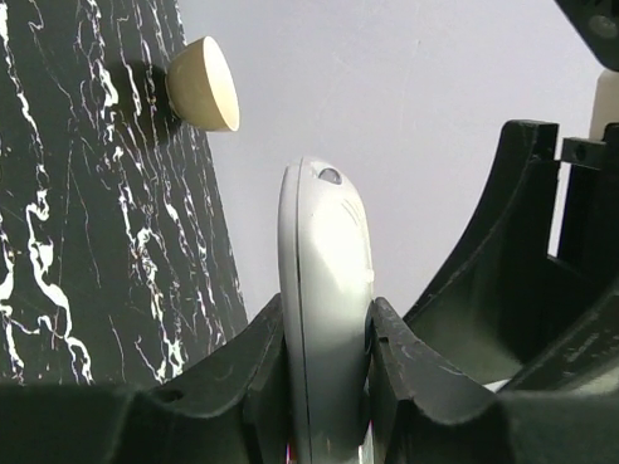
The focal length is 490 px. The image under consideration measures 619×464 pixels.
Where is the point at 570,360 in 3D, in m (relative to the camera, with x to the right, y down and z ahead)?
(0.066, 0.032, 0.118)

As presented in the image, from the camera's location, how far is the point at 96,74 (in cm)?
44.0

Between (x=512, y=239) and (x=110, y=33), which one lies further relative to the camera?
(x=110, y=33)

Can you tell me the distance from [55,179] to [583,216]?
33.2 cm

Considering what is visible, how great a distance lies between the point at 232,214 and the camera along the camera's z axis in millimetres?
746

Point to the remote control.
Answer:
(327, 252)

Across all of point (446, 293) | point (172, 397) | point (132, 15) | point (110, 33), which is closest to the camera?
point (172, 397)

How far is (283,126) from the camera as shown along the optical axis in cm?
76.7

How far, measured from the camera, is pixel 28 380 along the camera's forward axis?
0.285 meters

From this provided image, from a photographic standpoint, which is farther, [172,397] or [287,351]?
[287,351]

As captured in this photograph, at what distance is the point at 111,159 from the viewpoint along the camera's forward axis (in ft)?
1.422

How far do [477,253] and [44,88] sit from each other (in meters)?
0.333

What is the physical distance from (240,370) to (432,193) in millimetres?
687

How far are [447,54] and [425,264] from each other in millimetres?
320

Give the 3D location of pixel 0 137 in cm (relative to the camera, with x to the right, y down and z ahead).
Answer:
(-18.8, -5.8, 30.8)

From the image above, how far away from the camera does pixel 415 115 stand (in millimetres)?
742

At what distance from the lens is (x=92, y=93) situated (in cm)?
42.8

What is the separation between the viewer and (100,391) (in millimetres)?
36
